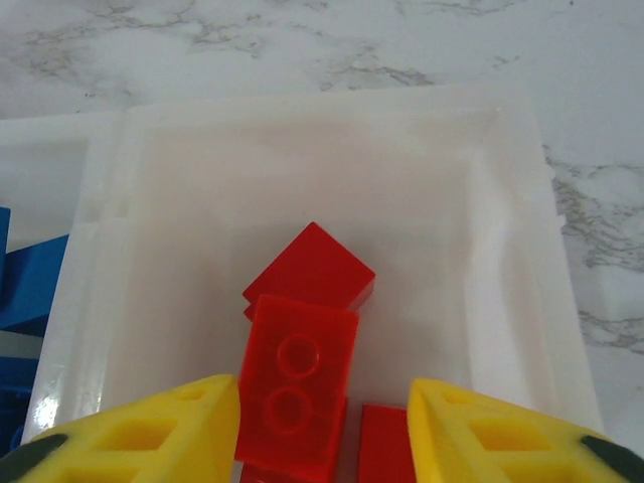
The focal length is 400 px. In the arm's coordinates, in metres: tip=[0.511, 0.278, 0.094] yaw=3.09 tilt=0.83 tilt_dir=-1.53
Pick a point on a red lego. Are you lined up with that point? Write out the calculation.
Red lego: pixel (298, 386)
Going straight down, the gripper lands at: (330, 399)
Gap right in the picture: about -0.009 m
Gap up in the picture: about 0.003 m
Picture right, in the arm's axes = (cos(yaw), sin(yaw)) = (cos(3.09), sin(3.09)) = (-0.999, 0.052)
Picture up, in the arm's axes = (-sin(yaw), cos(yaw)) = (-0.052, -0.999)
Move = gap right * picture right + gap up * picture up = -0.009 * (-0.999, 0.052) + 0.003 * (-0.052, -0.999) = (0.009, -0.003) m
Goal = tip + move = (0.511, 0.278) + (0.009, -0.003) = (0.520, 0.275) m
Length of the move = sqrt(0.009^2 + (-0.003)^2) = 0.009 m
Lined up (within 0.02 m)? 0.009 < 0.02, so yes
